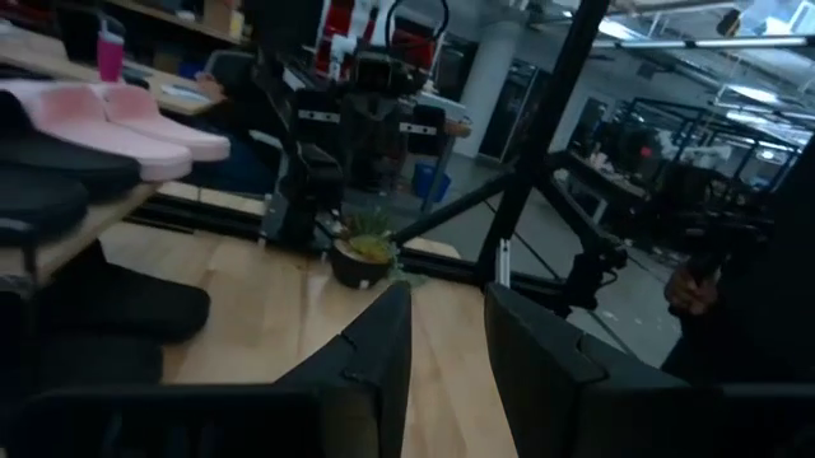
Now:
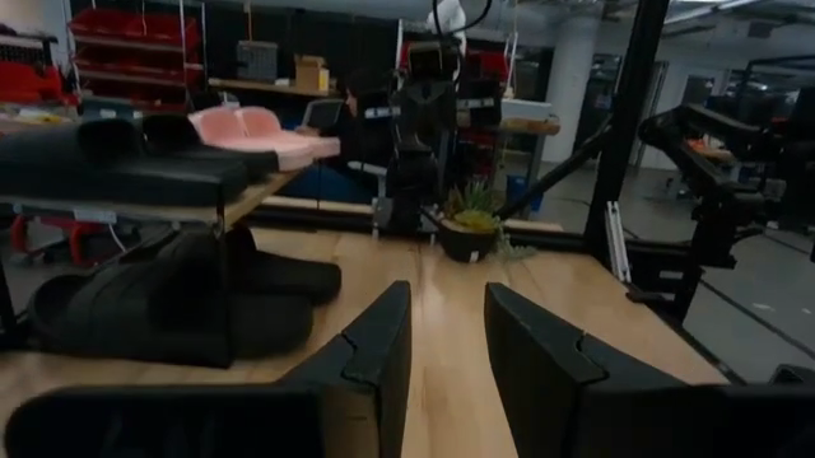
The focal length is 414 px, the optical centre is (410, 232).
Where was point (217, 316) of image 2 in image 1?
[25, 372]
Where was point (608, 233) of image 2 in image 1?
[496, 270]
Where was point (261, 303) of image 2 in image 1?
[96, 348]
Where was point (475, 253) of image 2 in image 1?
[365, 282]
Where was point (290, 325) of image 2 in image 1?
[131, 383]
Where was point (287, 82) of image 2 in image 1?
[191, 16]
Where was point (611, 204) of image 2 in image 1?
[504, 242]
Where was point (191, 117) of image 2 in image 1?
[22, 94]
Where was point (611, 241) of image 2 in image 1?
[498, 278]
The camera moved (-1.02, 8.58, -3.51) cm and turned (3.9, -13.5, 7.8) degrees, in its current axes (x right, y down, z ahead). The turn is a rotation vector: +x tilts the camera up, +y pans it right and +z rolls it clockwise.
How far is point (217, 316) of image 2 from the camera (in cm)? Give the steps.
Match in image 1: (25, 372)
Lens distortion: small
Corrected for the turn = (25, 372) rotated by (-3.9, 13.5, -7.8) degrees = (189, 418)
Shift in y = 418 - 316 = 102 px
Pixels from centre = 418 - 232 = 186 px
Depth = (focal length · move down - pixels from centre · move ahead) / shift = (414 · 8.58 - 186 · (-3.51)) / 102 = (3552.12 - (-652.86)) / 102 = 4204.98 / 102 = 41.2 cm
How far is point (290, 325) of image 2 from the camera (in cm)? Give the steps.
Match in image 1: (131, 383)
Lens distortion: small
Corrected for the turn = (131, 383) rotated by (-3.9, 13.5, -7.8) degrees = (271, 424)
Shift in y = 424 - 325 = 99 px
Pixels from centre = 424 - 232 = 192 px
Depth = (focal length · move down - pixels from centre · move ahead) / shift = (414 · 8.58 - 192 · (-3.51)) / 99 = (3552.12 - (-673.92)) / 99 = 4226.04 / 99 = 42.7 cm
